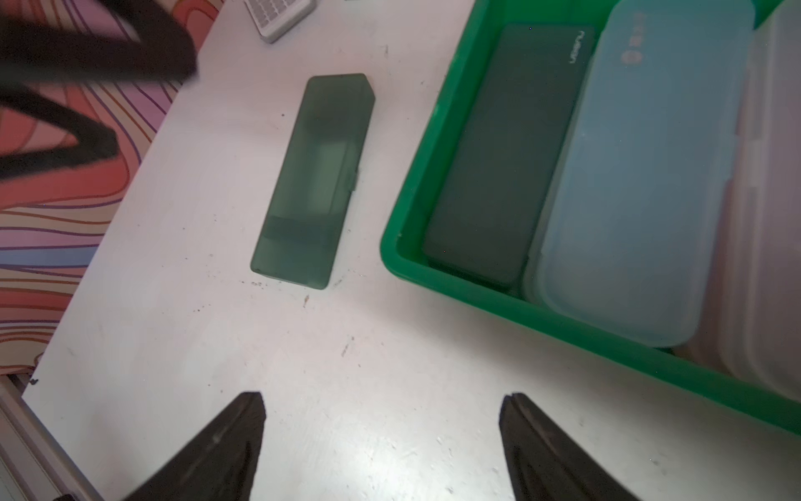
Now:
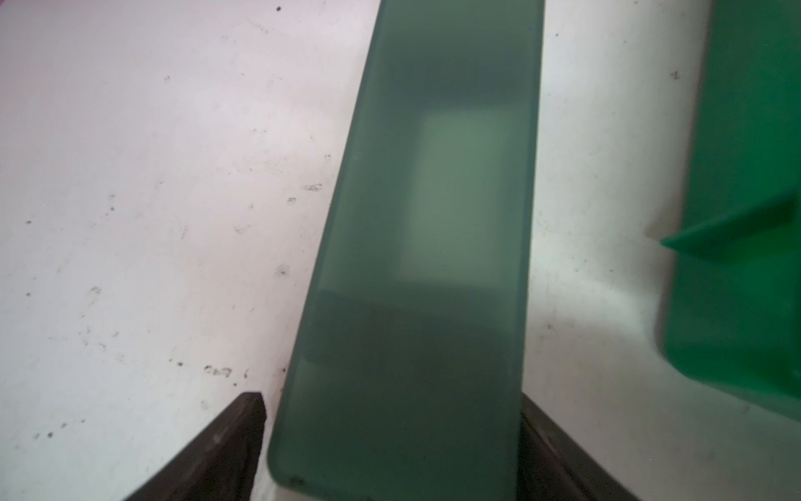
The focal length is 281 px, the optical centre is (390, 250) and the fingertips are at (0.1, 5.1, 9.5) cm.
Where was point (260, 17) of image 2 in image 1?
[274, 120]
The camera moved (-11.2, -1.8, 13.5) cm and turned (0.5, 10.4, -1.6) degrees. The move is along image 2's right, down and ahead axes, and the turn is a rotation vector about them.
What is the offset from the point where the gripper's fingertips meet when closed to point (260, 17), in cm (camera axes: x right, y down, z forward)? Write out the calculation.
In image 1: (274, 120)
Lens distortion: small
With the camera's turn undone = (274, 120) rotated by (-0.5, -10.4, 1.6) degrees = (214, 106)
Disparity in y = 106 − 17 = 89 px
Pixels from centre = 106 − 250 = -144 px
Depth = (focal length × move down − pixels from centre × move ahead) / disparity = (281 × (-1.8) − (-144) × 13.5) / 89 = (-505.8 − (-1944)) / 89 = 1438.2 / 89 = 16.2 cm
Right of the camera ≈ -7.4 cm
Down from the camera ≈ -12.6 cm
Offset = (right, down, depth) − fingertips = (-7.4, -12.6, 16.2) − (0.1, 5.1, 9.5) = (-7.5, -17.7, 6.7) cm
Between the fingers? no
